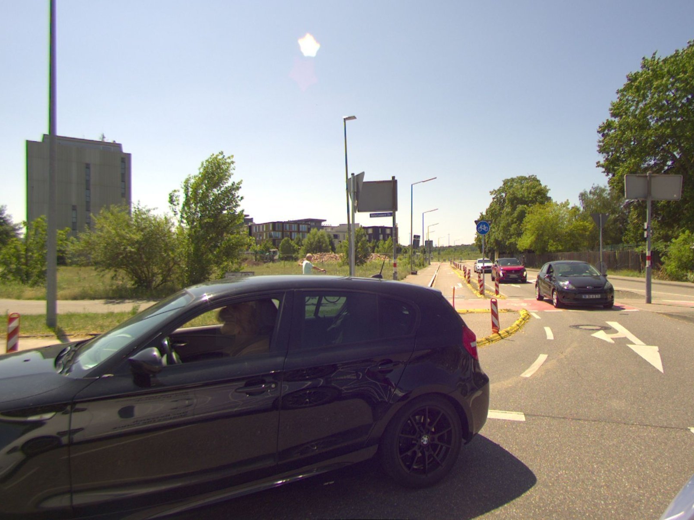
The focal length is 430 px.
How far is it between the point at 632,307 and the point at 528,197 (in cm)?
5229

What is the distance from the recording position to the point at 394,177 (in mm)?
15450

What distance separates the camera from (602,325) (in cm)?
939

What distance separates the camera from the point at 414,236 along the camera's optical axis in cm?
3892

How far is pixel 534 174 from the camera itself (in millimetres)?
73677

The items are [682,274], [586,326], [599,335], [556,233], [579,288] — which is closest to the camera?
[599,335]

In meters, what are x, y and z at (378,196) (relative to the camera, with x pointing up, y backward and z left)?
(2.26, -15.72, -1.17)

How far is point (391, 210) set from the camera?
51.2 feet

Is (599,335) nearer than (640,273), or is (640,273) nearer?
(599,335)

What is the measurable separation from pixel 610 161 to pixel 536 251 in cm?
2364

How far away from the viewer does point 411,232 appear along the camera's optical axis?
4055 cm

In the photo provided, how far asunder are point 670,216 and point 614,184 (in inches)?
311

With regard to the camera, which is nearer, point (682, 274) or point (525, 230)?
point (682, 274)

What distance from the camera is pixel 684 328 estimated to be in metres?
8.88

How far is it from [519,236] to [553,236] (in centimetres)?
764

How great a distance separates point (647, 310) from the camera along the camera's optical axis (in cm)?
1163

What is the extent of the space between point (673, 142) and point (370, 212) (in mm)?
39658

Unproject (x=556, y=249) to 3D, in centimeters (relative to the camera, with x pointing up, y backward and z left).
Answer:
(125, -5164, -2578)

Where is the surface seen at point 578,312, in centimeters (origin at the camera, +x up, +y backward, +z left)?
(-140, -1166, -645)

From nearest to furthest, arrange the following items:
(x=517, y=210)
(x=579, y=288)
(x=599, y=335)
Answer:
(x=599, y=335) → (x=579, y=288) → (x=517, y=210)

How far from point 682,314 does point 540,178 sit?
69.8 m

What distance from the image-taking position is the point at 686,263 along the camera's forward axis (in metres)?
26.4
